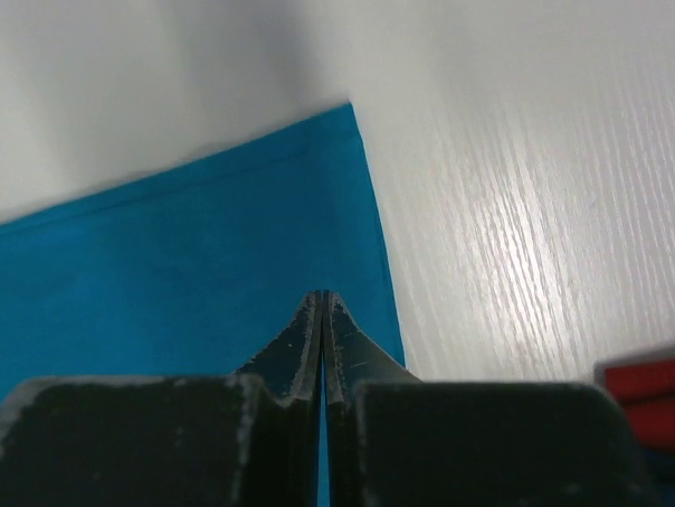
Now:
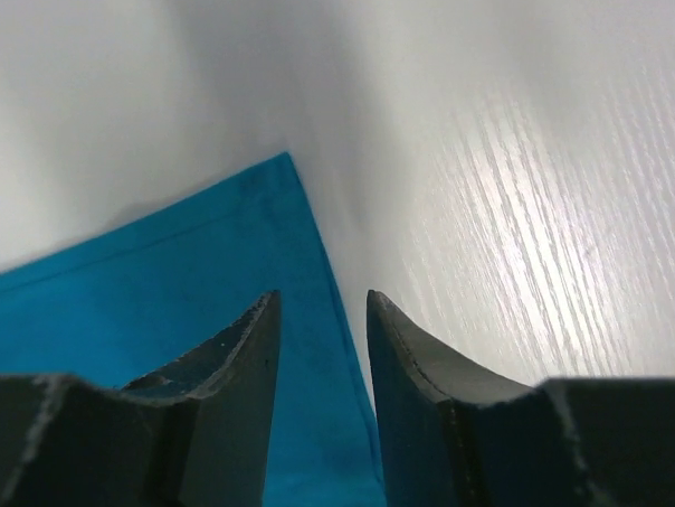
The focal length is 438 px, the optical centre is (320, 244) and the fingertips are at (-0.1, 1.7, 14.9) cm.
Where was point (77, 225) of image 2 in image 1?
[146, 160]
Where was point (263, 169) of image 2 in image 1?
[327, 117]
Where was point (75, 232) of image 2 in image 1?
[143, 166]
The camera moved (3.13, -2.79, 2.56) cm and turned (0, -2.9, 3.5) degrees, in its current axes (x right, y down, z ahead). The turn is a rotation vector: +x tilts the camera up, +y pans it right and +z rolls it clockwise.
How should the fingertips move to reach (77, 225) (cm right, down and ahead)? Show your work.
Same point in image 1: (146, 160)
Lens distortion: small
With the camera's turn undone = (146, 160) rotated by (0, 2.9, -3.5) degrees = (166, 171)
Parallax in x = 166 - 77 = 89 px
Pixels from centre = 166 - 320 = -154 px
Depth = (focal length * move right - pixels from centre * move ahead) / parallax = (438 * 3.13 - (-154) * 2.56) / 89 = (1370.94 - (-394.24)) / 89 = 1765.18 / 89 = 19.8 cm
Right of the camera = (x - centre x) * depth / focal length = (77 - 320) * 19.8 / 438 = -11.0 cm
Down from the camera = (y - centre y) * depth / focal length = (225 - 244) * 19.8 / 438 = -0.9 cm
From the fingertips = (right, down, depth) - fingertips = (-11.0, -0.9, 19.8) - (-0.1, 1.7, 14.9) = (-10.9, -2.6, 4.9) cm
If I closed now, would that point be between the fingertips? no
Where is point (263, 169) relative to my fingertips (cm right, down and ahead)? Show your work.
Same point in image 1: (327, 117)
Lens distortion: small
With the camera's turn undone = (327, 117) rotated by (0, 2.9, -3.5) degrees = (341, 116)
Parallax in x = 341 - 263 = 78 px
Pixels from centre = 341 - 320 = 21 px
Depth = (focal length * move right - pixels from centre * move ahead) / parallax = (438 * 3.13 - 21 * 2.56) / 78 = (1370.94 - 53.76) / 78 = 1317.18 / 78 = 16.9 cm
Right of the camera = (x - centre x) * depth / focal length = (263 - 320) * 16.9 / 438 = -2.2 cm
Down from the camera = (y - centre y) * depth / focal length = (169 - 244) * 16.9 / 438 = -2.9 cm
From the fingertips = (right, down, depth) - fingertips = (-2.2, -2.9, 16.9) - (-0.1, 1.7, 14.9) = (-2.1, -4.6, 2.0) cm
If I closed now, would that point be between the fingertips? no
